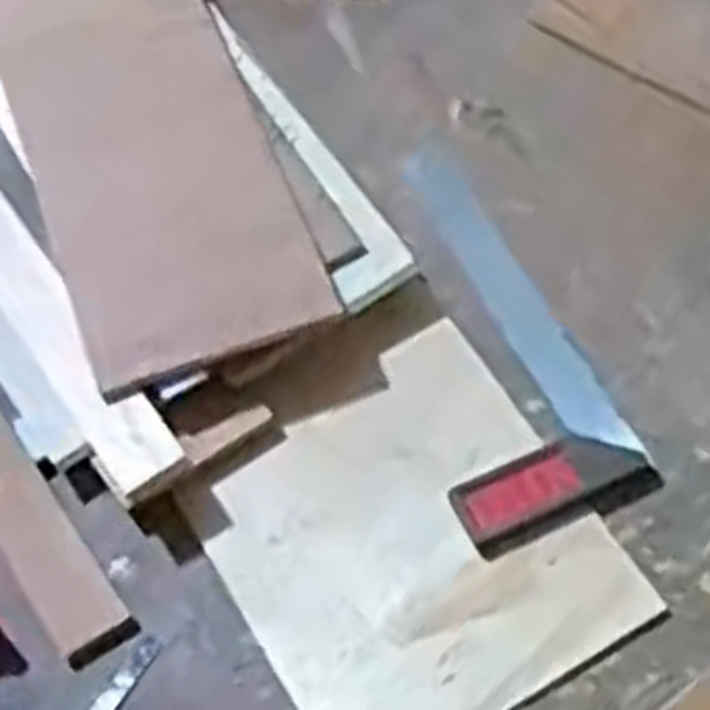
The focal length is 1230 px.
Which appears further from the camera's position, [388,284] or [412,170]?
[412,170]

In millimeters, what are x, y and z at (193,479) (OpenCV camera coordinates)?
(-99, 78, 775)

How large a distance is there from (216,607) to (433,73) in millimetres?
452

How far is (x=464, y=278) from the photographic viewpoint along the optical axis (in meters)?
0.848

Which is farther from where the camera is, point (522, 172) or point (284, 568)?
point (522, 172)

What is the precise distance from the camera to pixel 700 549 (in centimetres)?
72.4

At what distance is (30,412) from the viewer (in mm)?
808

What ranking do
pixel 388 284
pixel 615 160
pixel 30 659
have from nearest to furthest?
1. pixel 30 659
2. pixel 388 284
3. pixel 615 160

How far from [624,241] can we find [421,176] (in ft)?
0.508

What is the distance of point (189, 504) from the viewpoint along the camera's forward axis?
0.771 metres

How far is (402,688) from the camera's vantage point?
2.278 feet

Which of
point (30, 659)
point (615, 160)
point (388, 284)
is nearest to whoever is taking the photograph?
point (30, 659)

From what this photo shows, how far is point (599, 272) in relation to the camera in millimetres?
854

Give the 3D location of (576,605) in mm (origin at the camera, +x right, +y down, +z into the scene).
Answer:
(131, 149, 710)

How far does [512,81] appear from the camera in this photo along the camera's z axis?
0.954 meters

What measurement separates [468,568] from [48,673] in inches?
9.97

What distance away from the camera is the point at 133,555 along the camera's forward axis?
77.0 centimetres

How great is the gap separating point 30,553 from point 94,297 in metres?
0.166

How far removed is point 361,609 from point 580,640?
132mm

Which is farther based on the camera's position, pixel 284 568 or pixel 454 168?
pixel 454 168

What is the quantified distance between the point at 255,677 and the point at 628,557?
9.20 inches

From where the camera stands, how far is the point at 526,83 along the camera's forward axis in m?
0.949

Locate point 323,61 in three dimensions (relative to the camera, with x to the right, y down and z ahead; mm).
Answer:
(-21, -224, 978)
